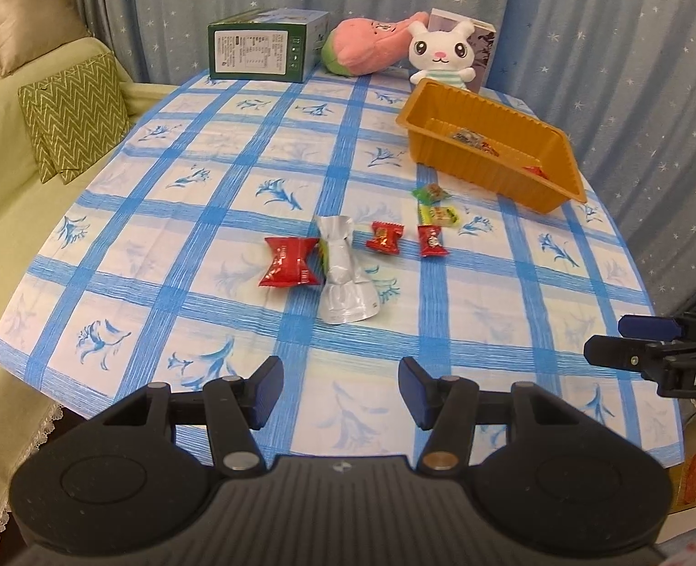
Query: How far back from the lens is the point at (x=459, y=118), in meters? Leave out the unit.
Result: 0.517
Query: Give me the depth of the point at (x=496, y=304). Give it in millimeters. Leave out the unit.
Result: 317
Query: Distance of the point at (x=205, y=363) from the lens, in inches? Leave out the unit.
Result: 9.8
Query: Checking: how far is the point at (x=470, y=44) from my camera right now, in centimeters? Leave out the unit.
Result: 52.1
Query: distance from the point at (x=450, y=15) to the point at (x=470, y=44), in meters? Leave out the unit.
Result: 0.079
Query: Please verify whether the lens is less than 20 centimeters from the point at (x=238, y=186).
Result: no
